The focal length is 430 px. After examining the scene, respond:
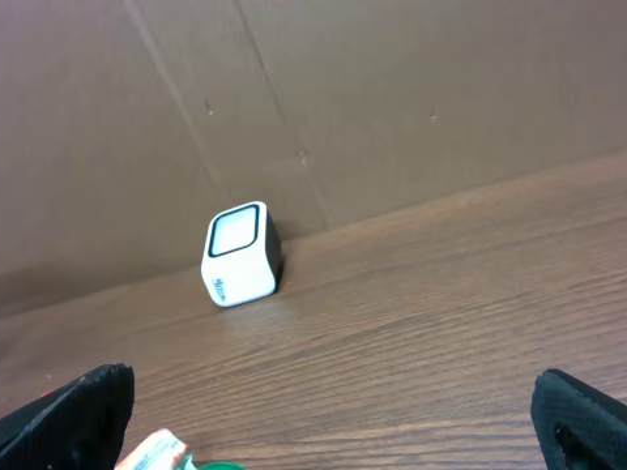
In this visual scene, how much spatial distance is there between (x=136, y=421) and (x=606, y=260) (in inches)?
18.36

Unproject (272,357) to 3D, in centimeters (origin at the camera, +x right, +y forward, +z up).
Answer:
(-4.1, 42.9, -12.3)

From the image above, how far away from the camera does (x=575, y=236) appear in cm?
41.0

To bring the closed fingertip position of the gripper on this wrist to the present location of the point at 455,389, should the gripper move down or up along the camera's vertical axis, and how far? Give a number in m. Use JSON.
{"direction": "down", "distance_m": 0.080}

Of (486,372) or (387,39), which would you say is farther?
(387,39)

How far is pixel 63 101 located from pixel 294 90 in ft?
1.178

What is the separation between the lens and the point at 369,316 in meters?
0.427

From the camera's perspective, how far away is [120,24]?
1.886 ft

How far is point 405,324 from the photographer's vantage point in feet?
1.290

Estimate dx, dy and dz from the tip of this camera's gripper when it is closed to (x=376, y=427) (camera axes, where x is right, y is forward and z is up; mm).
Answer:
(42, 212, -106)

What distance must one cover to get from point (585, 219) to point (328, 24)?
37.5 cm

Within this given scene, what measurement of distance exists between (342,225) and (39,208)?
1.761 ft

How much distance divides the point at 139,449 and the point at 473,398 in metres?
0.239

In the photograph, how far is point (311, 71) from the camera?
555 mm

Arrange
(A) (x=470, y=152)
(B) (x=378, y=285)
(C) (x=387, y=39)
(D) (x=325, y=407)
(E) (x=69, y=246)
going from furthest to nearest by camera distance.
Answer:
1. (E) (x=69, y=246)
2. (A) (x=470, y=152)
3. (C) (x=387, y=39)
4. (B) (x=378, y=285)
5. (D) (x=325, y=407)

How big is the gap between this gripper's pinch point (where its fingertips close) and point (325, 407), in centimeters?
26.9

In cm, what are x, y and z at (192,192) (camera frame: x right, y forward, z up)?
(-19.0, 68.0, 6.7)

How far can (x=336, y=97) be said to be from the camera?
56.6cm

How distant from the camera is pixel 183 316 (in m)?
0.581

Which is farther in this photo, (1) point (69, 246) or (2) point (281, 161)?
(1) point (69, 246)

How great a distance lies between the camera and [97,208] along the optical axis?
0.733 metres

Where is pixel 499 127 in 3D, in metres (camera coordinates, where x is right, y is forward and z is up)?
(0.244, 0.542, 0.141)

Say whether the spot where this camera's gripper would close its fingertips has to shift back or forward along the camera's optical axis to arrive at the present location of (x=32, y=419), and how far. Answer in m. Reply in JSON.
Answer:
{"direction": "back", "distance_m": 0.026}

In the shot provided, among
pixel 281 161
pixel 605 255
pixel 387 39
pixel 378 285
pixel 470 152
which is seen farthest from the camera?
pixel 281 161

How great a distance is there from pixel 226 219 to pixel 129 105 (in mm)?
229

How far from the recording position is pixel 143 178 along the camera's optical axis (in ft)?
2.249

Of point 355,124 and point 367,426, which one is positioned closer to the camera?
point 367,426
